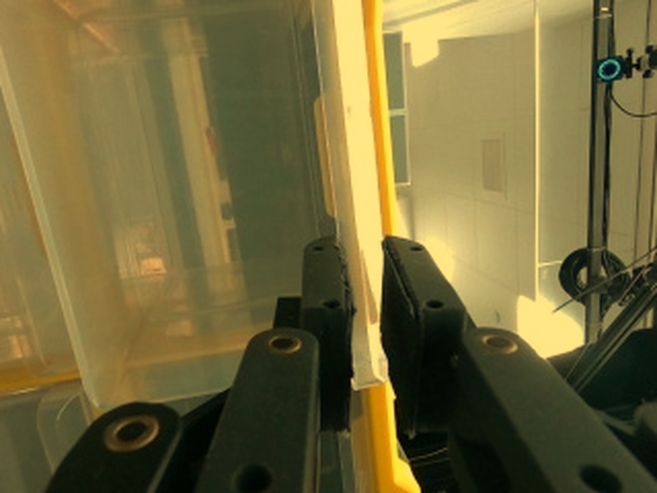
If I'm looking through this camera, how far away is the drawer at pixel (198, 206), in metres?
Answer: approximately 0.156 m
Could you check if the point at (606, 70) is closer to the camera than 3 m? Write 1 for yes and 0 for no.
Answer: 1
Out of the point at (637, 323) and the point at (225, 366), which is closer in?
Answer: the point at (225, 366)
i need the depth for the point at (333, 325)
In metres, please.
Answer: approximately 0.079 m
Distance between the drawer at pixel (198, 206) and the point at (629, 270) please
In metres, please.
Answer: approximately 1.805 m
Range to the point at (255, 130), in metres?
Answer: approximately 0.152 m
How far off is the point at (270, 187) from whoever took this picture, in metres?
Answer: approximately 0.159 m
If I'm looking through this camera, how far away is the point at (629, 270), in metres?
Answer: approximately 1.578 m
